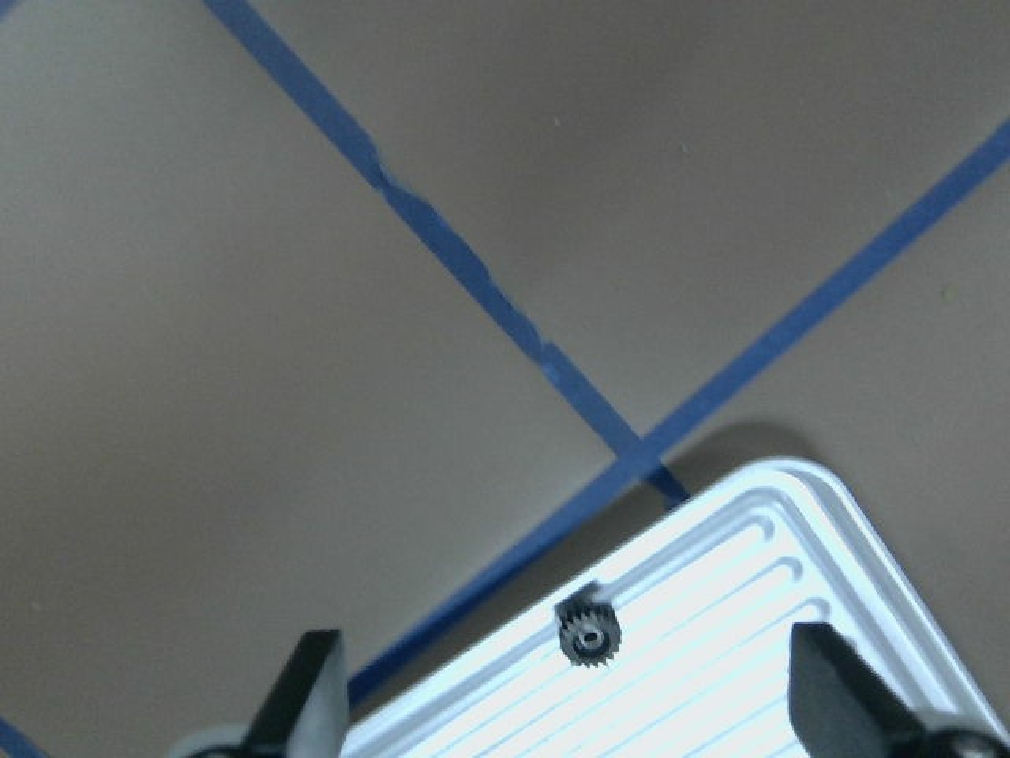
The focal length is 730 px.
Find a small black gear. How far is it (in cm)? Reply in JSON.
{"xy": [587, 624], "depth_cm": 25.0}
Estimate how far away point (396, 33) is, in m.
0.222
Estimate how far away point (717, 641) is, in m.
0.267
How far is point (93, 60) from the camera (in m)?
0.221
